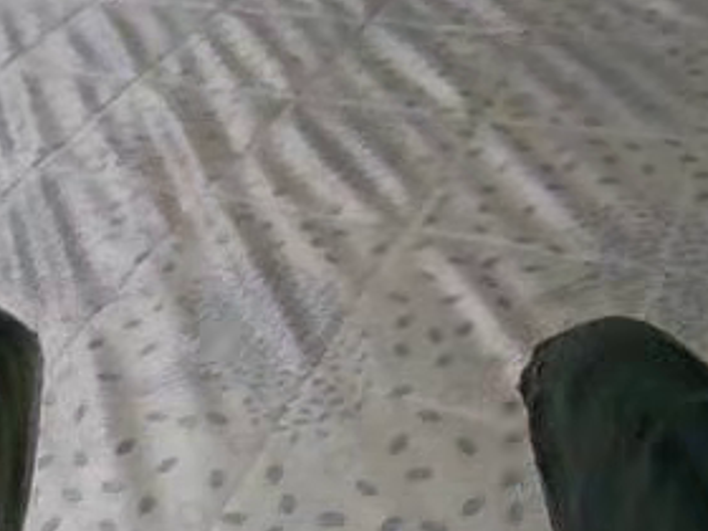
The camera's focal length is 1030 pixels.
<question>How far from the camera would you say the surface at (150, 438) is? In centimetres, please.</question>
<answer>36.9 centimetres</answer>
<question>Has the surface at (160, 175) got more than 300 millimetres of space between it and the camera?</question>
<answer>yes</answer>
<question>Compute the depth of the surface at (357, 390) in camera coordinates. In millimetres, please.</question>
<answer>385 millimetres</answer>
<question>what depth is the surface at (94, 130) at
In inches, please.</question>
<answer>21.7 inches</answer>
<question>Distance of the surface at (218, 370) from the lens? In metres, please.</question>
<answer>0.397 metres</answer>
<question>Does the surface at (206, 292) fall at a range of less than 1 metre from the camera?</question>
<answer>yes</answer>
